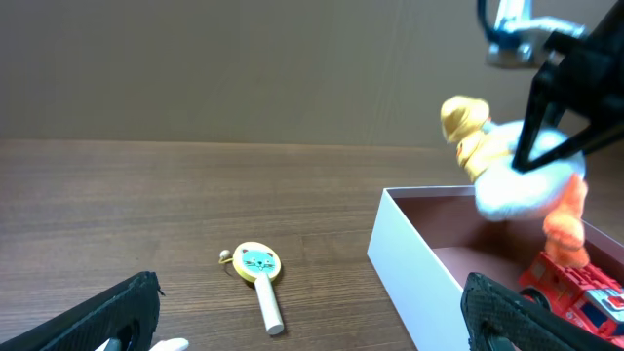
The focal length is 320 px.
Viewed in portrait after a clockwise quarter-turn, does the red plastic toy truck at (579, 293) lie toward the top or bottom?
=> bottom
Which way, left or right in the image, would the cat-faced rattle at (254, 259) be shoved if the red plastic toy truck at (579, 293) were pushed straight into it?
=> left
